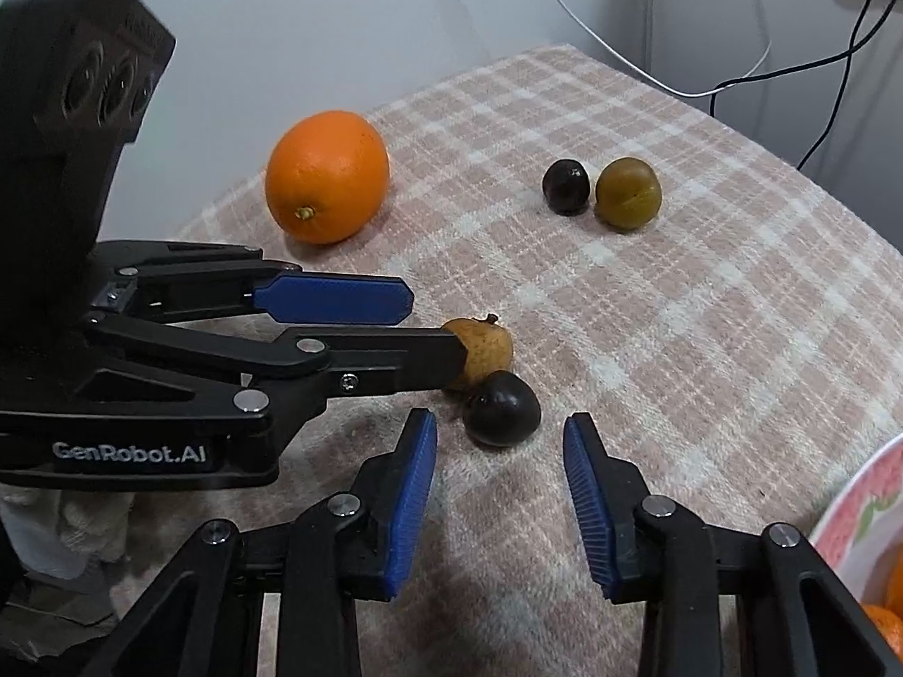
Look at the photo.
> I want to know how far the dark fruit at x=501, y=414 is from the camera. Reply in plain English.
The camera depth at the dark fruit at x=501, y=414 is 13.6 centimeters.
> How much jaw opening does the dark fruit at x=501, y=414 require? Reply in plain English.
The dark fruit at x=501, y=414 has a width of 2.5 centimeters.
